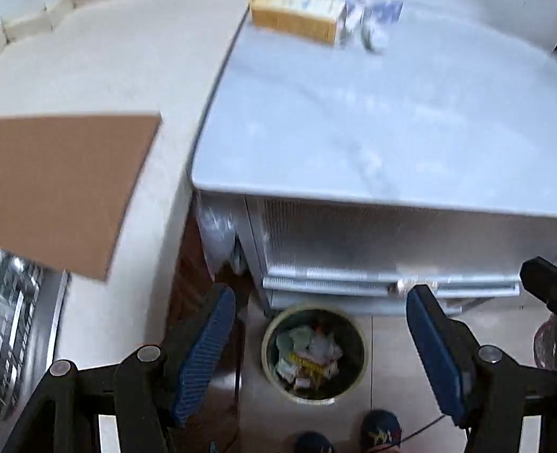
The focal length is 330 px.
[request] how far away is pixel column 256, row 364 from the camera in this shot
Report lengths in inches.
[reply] Looks like 37.5 inches.
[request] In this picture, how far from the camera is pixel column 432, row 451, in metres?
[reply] I'd say 0.800 metres.
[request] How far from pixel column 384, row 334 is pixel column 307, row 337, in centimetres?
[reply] Looks like 26.9 centimetres.
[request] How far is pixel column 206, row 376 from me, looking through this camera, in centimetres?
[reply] Estimated at 9.4 centimetres.
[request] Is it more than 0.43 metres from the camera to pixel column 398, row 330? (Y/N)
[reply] Y
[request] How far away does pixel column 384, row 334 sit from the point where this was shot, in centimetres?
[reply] I'd estimate 97.6 centimetres.
